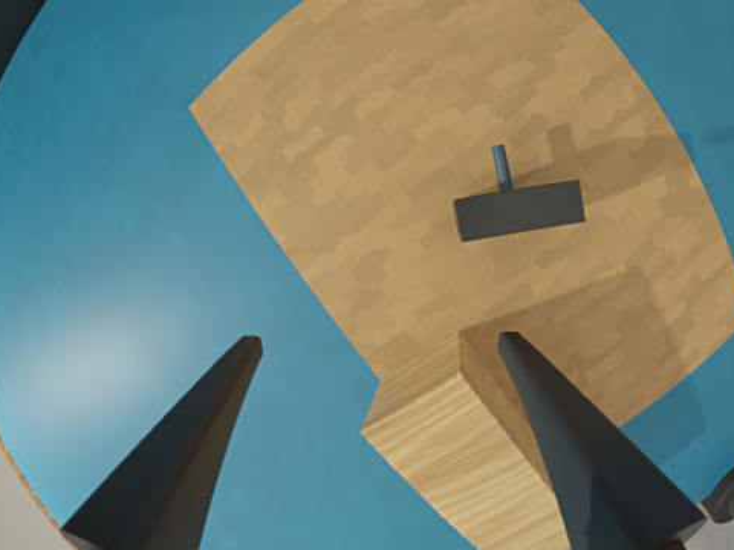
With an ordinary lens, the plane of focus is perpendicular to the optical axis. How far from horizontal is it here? 16°
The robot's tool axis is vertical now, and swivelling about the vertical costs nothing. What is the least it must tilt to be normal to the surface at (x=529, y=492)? 0°
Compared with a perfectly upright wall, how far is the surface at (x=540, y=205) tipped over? 90°
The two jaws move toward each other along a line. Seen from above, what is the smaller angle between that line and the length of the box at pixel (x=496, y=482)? 52°
